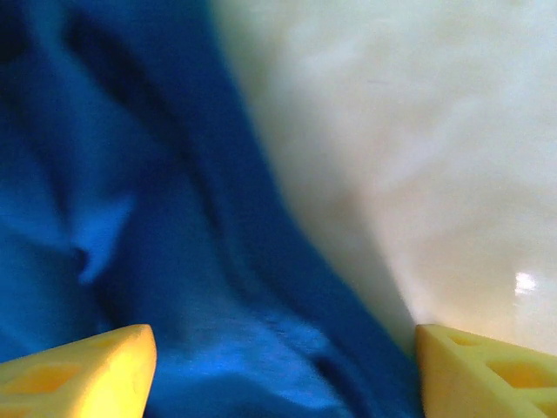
Looking through the camera, the surface at column 540, row 201 is about 7.8 cm away.
The camera sees the surface at column 54, row 372 at a depth of 7.0 cm.
The range from the camera to the surface at column 145, row 359 is 8.8 cm.
The surface at column 48, row 84 sits 9.2 cm from the camera.
